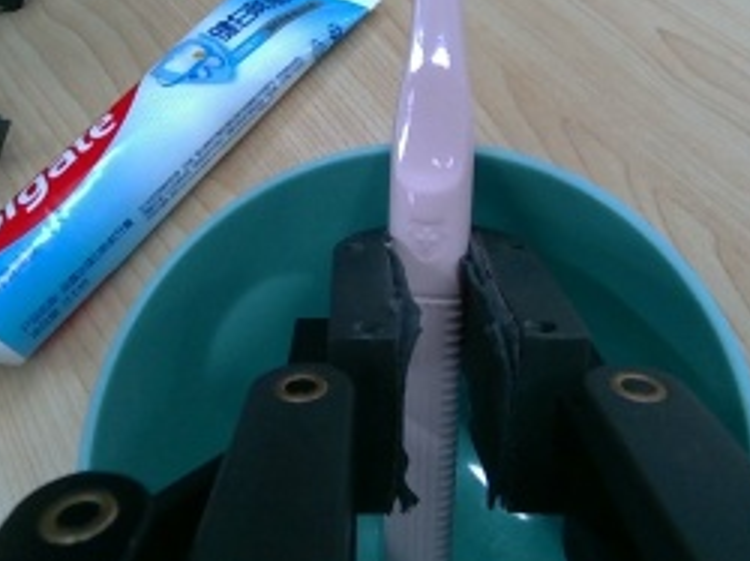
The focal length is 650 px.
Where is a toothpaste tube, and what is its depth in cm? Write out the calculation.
Location: (52, 244)
Edge pixels: (80, 139), (161, 219)
Span in pixels = sqrt((161 - 80)**2 + (219 - 139)**2) = 114 px
Real span ~ 3.7 cm
Distance = focal length * real span / span in pixels = 650 * 3.7 / 114 = 21.1 cm
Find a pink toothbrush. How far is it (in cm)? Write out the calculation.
Location: (430, 154)
Edge pixels: (393, 245), (465, 246)
Span in pixels = sqrt((465 - 393)**2 + (246 - 245)**2) = 72 px
Real span ~ 1.0 cm
Distance = focal length * real span / span in pixels = 650 * 1.0 / 72 = 9.0 cm
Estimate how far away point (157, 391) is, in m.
0.113
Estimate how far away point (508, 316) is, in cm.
7.9
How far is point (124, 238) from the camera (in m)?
0.211
